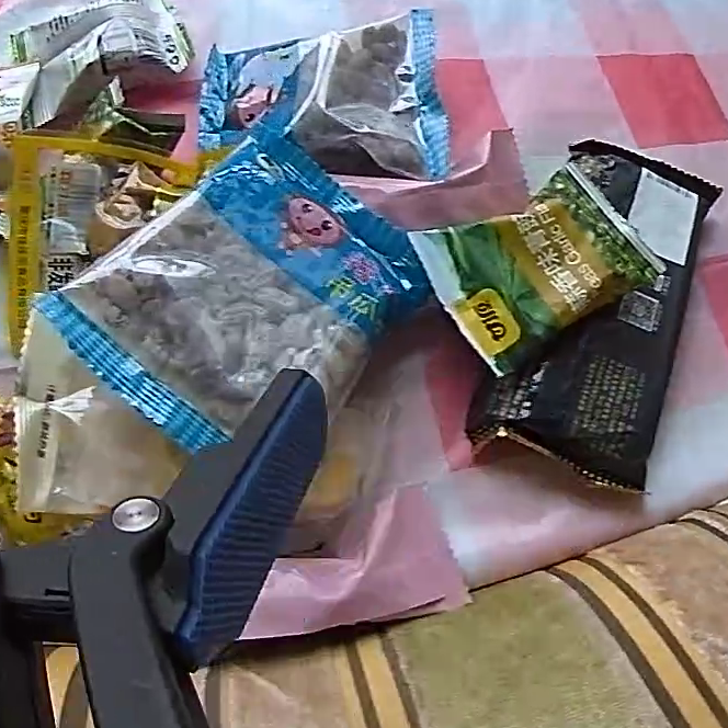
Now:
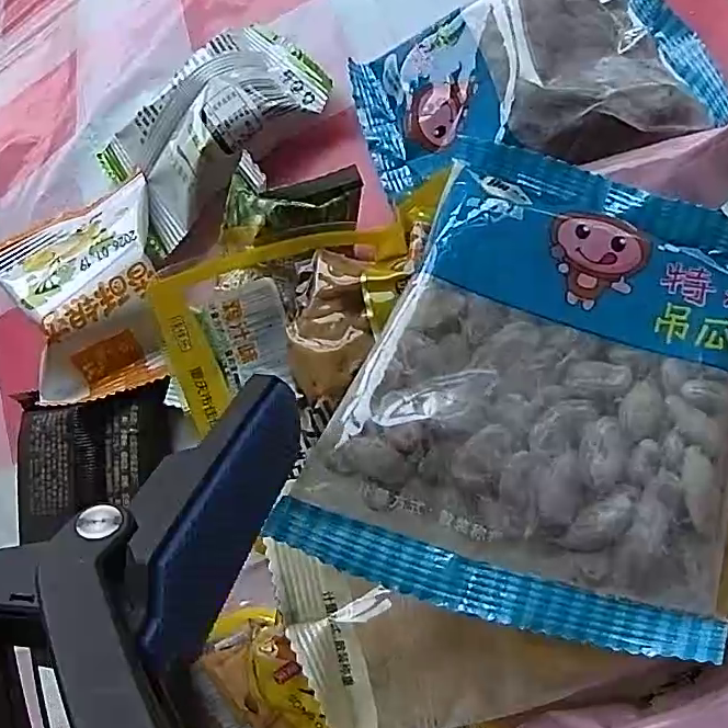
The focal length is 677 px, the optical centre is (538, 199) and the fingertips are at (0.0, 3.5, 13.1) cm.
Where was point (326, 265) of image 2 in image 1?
[138, 173]
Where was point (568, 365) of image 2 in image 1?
[261, 284]
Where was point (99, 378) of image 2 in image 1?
out of view
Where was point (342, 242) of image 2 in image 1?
[156, 163]
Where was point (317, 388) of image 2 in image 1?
[100, 248]
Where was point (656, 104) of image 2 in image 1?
[395, 151]
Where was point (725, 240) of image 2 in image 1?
[406, 257]
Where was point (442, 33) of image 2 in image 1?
[281, 51]
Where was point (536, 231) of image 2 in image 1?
[278, 198]
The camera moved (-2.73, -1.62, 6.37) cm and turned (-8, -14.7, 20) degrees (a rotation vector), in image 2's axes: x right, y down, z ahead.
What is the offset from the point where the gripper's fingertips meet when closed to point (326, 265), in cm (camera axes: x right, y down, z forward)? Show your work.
Same point in image 1: (138, 173)
Lens distortion: too large to triangulate
Estimated depth ~ 15.6 cm
Right of the camera ~ -5.1 cm
Down from the camera ~ 1.6 cm
From the fingertips = (right, down, depth) - fingertips = (-5.1, 1.6, 15.6) - (0.0, 3.5, 13.1) = (-5.1, -1.9, 2.5) cm
Is that point where the fingertips would close? no
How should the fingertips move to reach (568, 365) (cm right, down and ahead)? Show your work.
Same point in image 1: (261, 284)
Lens distortion: too large to triangulate
Estimated depth ~ 12.1 cm
Right of the camera = (x - centre x) * depth / focal length = (568 - 538) * 12.1 / 677 = 0.5 cm
Down from the camera = (y - centre y) * depth / focal length = (365 - 199) * 12.1 / 677 = 3.0 cm
From the fingertips = (right, down, depth) - fingertips = (0.5, 3.0, 12.1) - (0.0, 3.5, 13.1) = (0.5, -0.5, -1.0) cm
Is that point where the fingertips would close? yes
